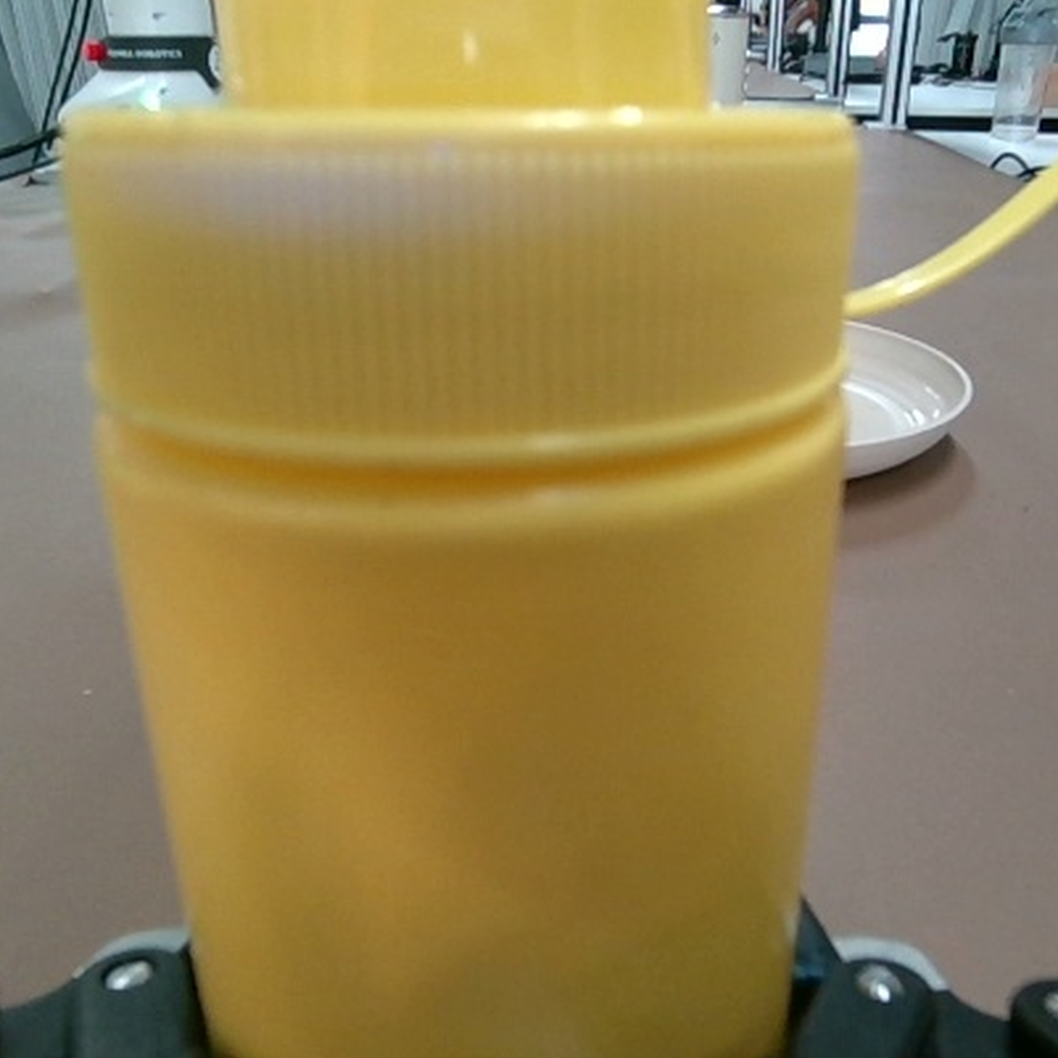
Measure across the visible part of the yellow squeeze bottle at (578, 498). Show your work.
Real size: about 5.9 cm
Edges: (109, 498), (837, 498)
Apparent size = 837 - 109 = 728 px
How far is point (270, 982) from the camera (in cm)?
8.9
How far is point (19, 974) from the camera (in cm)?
19.9
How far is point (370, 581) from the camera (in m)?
0.07
